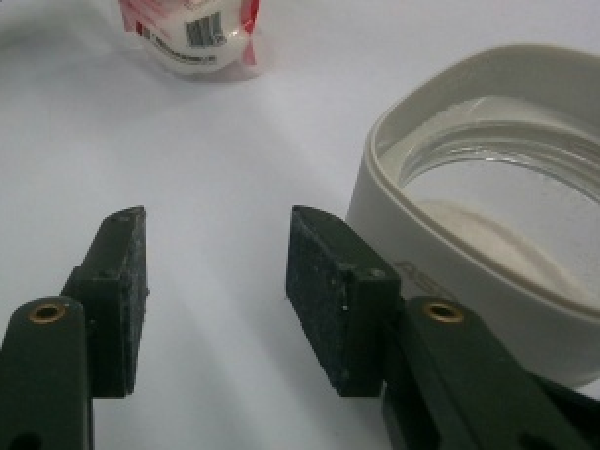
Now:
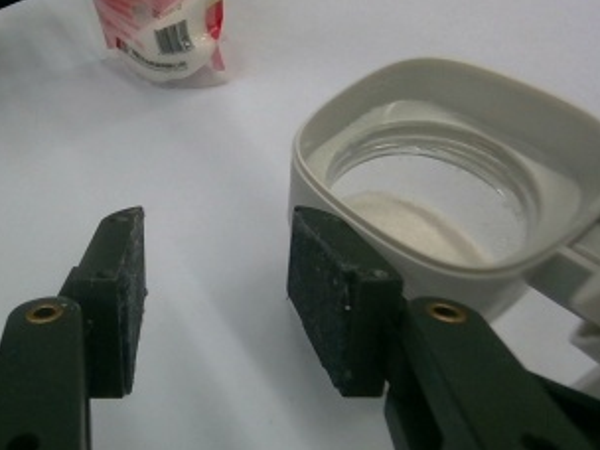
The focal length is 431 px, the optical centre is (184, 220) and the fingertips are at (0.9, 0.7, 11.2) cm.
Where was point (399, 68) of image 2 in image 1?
[490, 56]
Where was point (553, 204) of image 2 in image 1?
out of view
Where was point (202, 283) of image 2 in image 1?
[220, 282]
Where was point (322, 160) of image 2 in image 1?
[395, 161]
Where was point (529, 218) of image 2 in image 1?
out of view
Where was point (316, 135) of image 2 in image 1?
[391, 133]
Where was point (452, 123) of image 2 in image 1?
[549, 124]
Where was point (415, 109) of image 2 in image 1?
[503, 107]
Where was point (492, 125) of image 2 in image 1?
[597, 125]
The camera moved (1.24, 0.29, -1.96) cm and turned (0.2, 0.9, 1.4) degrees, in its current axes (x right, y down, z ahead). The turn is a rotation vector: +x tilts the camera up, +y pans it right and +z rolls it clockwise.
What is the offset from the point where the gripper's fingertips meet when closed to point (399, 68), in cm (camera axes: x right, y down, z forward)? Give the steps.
Same point in image 1: (490, 56)
Lens distortion: small
With the camera's turn undone = (490, 56) rotated by (-0.2, -0.9, -1.4) degrees = (476, 52)
Parallax in x = 476 - 399 = 77 px
Pixels from centre = 476 - 184 = 292 px
Depth = (focal length · move right - pixels from centre · move ahead) / parallax = (431 · 1.24 - 292 · (-1.96)) / 77 = (534.44 - (-572.32)) / 77 = 1106.76 / 77 = 14.4 cm
Right of the camera = (x - centre x) · depth / focal length = (399 - 184) · 14.4 / 431 = 7.2 cm
Down from the camera = (y - centre y) · depth / focal length = (68 - 220) · 14.4 / 431 = -5.1 cm
Offset = (right, down, depth) - fingertips = (7.2, -5.1, 14.4) - (0.9, 0.7, 11.2) = (6.3, -5.8, 3.2) cm
Would the fingertips close on that exact spot? no
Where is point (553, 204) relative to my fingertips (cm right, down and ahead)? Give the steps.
Same point in image 1: out of view, so can't triangulate
Depth ≈ 12.1 cm
Right of the camera = (x - centre x) · depth / focal length = (553 - 184) · 12.1 / 431 = 10.4 cm
Down from the camera = (y - centre y) · depth / focal length = (204 - 220) · 12.1 / 431 = -0.4 cm
Offset = (right, down, depth) - fingertips = (10.4, -0.4, 12.1) - (0.9, 0.7, 11.2) = (9.5, -1.1, 0.9) cm
Would the fingertips close on that exact spot? no
